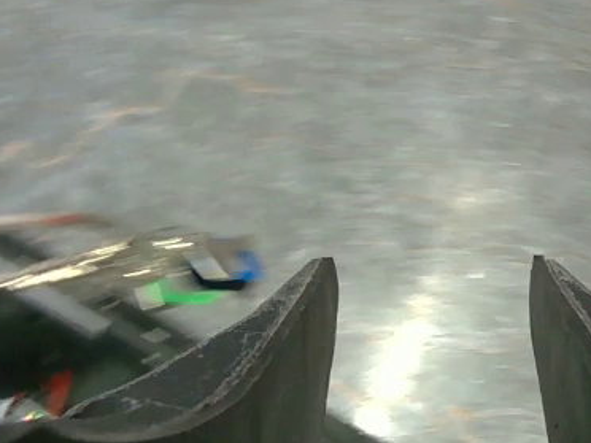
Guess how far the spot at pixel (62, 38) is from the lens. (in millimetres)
595mm.
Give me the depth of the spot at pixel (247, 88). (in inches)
20.1in.
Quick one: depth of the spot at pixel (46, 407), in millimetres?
557mm.
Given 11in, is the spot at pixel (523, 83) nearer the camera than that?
No.
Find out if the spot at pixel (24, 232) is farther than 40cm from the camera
Yes.
